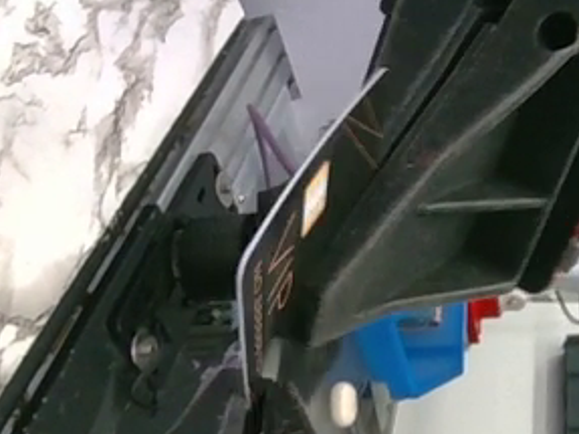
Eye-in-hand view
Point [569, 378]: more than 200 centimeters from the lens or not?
yes

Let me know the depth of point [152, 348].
Somewhere near 53.2 centimeters.

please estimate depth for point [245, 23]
It's roughly 76.9 centimeters from the lens.

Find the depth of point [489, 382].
286.3 centimeters from the camera.

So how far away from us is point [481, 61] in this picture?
The camera is 16.3 centimeters from point [481, 61].

